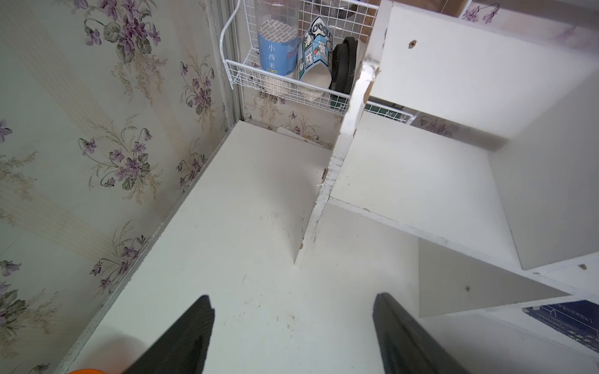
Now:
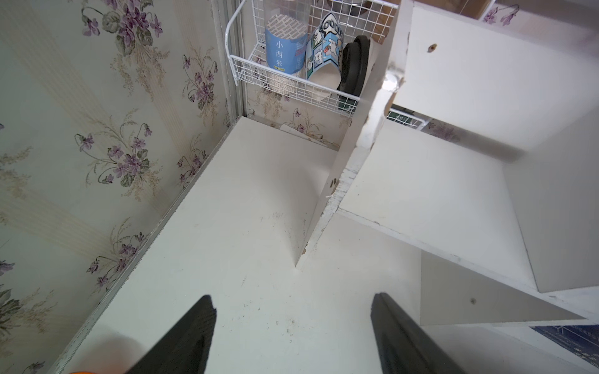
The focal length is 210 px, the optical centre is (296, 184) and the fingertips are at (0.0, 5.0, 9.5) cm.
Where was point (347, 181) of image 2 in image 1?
[335, 168]
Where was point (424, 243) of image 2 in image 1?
[412, 227]
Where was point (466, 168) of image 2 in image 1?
[454, 158]
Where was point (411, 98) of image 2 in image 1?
[396, 93]
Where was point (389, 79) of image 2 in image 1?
[366, 70]
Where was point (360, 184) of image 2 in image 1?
[351, 175]
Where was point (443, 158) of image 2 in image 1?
[432, 149]
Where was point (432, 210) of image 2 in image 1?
[420, 197]
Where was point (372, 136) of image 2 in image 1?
[354, 123]
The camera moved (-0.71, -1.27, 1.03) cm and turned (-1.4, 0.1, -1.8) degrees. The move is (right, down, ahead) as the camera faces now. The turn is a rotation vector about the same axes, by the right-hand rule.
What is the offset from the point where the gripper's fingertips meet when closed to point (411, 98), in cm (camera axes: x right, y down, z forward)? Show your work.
Match in image 1: (396, 93)
Lens distortion: small
Corrected for the turn = (396, 93) rotated by (1.4, -0.1, 1.8) degrees = (400, 90)
Disparity in x = 400 - 411 = -11 px
Pixels from centre = 400 - 296 = 104 px
Depth = (focal length * move right - pixels from centre * move ahead) / disparity = (210 * (-0.71) - 104 * 1.03) / (-11) = (-149.1 - 107.12) / (-11) = -256.22 / (-11) = 23.3 cm
Right of the camera ≈ 12.8 cm
Down from the camera ≈ -8.9 cm
From the fingertips = (right, down, depth) - fingertips = (12.8, -8.9, 23.3) - (0.0, 5.0, 9.5) = (12.8, -13.9, 13.8) cm
Between the fingers? no
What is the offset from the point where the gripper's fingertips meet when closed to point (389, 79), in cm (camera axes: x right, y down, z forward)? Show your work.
Match in image 1: (366, 70)
Lens distortion: small
Corrected for the turn = (366, 70) rotated by (1.4, -0.1, 1.8) degrees = (370, 66)
Disparity in x = 370 - 389 = -19 px
Pixels from centre = 370 - 296 = 74 px
Depth = (focal length * move right - pixels from centre * move ahead) / disparity = (210 * (-0.71) - 74 * 1.03) / (-19) = (-149.1 - 76.22) / (-19) = -225.32 / (-19) = 11.9 cm
Right of the camera ≈ 5.3 cm
Down from the camera ≈ -5.5 cm
From the fingertips = (right, down, depth) - fingertips = (5.3, -5.5, 11.9) - (0.0, 5.0, 9.5) = (5.3, -10.5, 2.4) cm
Between the fingers? no
